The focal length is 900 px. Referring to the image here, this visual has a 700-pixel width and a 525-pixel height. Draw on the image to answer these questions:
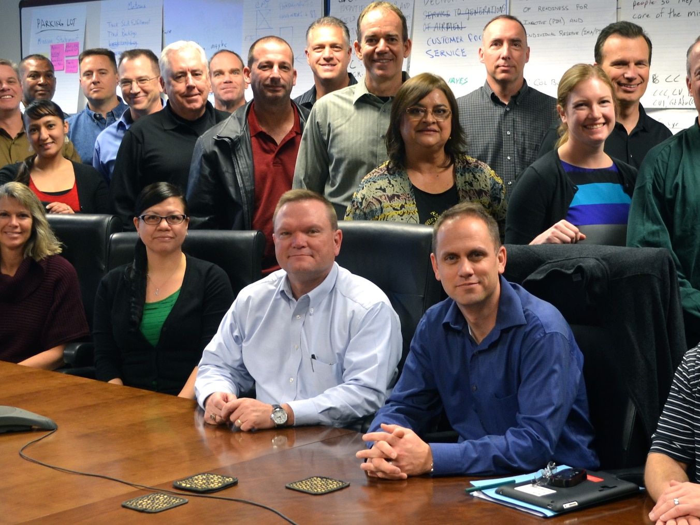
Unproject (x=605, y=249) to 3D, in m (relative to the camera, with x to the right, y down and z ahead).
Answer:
(0.56, -0.03, 1.96)

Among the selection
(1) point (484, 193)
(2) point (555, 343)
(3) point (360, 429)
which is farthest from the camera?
(1) point (484, 193)

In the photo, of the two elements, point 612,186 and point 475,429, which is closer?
point 475,429

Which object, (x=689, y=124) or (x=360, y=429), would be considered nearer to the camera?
(x=360, y=429)

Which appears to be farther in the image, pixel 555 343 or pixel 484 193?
pixel 484 193

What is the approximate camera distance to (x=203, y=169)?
11.6 feet

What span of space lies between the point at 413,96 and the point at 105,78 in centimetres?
255

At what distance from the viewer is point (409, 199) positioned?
2900 millimetres

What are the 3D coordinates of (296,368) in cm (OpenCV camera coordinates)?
(-15, 29, 250)

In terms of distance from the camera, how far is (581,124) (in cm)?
263

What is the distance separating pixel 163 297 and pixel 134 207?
2.97ft

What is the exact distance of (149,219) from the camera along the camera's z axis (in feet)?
10.2

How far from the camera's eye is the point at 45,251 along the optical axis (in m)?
3.46

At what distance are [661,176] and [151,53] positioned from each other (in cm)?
288

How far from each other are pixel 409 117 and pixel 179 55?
1.38 metres

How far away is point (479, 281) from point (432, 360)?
0.81ft

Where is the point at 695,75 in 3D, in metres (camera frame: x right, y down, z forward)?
(0.97, -0.52, 2.52)

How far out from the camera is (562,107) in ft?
8.94

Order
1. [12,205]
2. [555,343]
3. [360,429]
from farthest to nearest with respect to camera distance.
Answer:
[12,205], [360,429], [555,343]

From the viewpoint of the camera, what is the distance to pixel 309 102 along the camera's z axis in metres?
4.01

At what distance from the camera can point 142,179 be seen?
12.8 ft

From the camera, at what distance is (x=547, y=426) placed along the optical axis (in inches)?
73.6

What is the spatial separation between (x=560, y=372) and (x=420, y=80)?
1.31m
